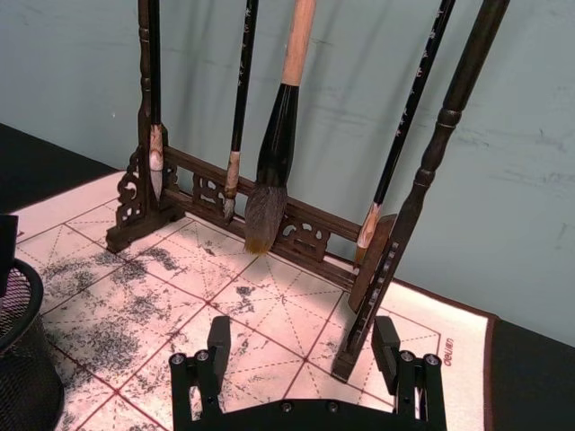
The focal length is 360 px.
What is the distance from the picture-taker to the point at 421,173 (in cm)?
23.1

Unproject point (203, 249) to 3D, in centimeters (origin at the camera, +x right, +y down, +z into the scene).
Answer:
(-8.8, 3.6, 38.3)

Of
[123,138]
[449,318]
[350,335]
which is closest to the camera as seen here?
[350,335]

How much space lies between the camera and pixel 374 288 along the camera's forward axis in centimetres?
26.4

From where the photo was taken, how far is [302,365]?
0.282 meters

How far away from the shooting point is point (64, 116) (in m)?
0.509

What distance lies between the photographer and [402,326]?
33.4 centimetres

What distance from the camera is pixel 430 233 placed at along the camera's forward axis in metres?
0.369

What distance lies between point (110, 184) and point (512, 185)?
456 millimetres

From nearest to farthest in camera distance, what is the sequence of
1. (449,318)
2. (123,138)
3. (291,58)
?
(291,58), (449,318), (123,138)

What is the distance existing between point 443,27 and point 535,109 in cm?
16.4

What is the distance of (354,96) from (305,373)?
0.838 feet

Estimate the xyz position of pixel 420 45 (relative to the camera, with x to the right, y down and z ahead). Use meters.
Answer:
(0.118, -0.149, 0.306)

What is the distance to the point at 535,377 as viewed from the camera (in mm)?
308

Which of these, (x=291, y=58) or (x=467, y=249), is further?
(x=467, y=249)

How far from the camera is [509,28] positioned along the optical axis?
279 mm

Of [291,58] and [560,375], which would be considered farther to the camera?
[560,375]

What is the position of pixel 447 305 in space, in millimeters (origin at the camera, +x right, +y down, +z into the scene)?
(169, 94, 365)

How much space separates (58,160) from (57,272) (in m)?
0.243

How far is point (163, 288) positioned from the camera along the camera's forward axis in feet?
1.071

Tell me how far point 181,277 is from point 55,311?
10.5 cm

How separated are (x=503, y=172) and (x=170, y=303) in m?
0.324

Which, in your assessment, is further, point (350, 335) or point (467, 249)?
point (467, 249)
